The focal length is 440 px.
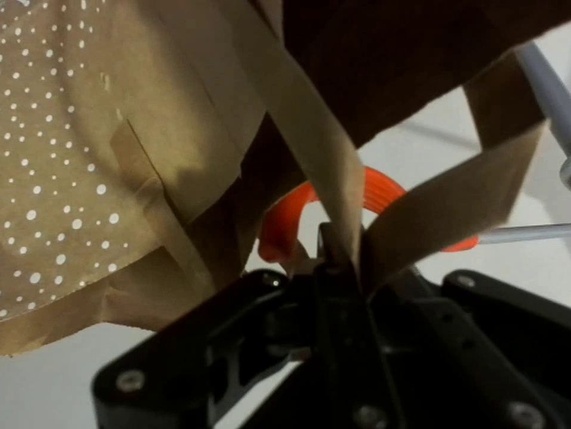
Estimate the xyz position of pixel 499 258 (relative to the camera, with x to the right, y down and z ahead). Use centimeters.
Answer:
(24.5, 5.0, 51.3)

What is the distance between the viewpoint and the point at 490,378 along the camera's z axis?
79mm

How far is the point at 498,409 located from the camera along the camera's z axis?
0.237ft

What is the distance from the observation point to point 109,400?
0.259 ft

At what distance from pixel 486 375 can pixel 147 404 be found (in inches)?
2.45

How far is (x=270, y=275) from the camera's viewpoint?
0.124 meters

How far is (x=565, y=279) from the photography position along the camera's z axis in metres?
0.482

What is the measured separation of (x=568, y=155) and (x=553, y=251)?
0.163 m

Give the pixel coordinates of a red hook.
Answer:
(277, 232)

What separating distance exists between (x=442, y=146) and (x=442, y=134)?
0.018 m

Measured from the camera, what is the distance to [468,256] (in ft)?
1.744

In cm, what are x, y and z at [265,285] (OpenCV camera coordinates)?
(-0.6, 1.9, 11.9)

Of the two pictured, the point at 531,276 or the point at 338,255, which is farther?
the point at 531,276

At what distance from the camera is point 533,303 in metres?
0.114

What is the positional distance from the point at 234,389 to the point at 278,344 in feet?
0.062

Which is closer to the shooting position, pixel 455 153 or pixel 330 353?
pixel 330 353

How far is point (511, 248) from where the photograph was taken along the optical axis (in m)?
0.511
